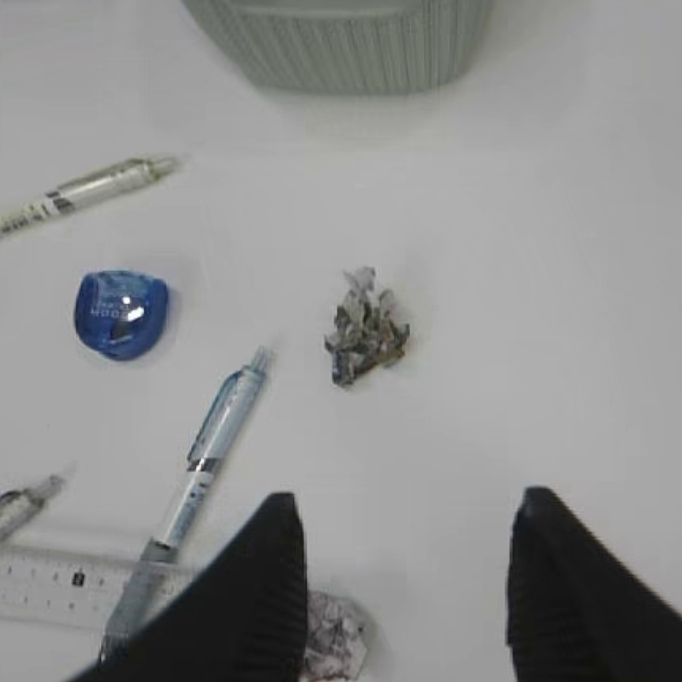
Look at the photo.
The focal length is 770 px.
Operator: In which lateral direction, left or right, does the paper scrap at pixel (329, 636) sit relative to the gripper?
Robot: left
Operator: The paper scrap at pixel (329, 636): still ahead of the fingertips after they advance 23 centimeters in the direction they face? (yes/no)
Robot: no
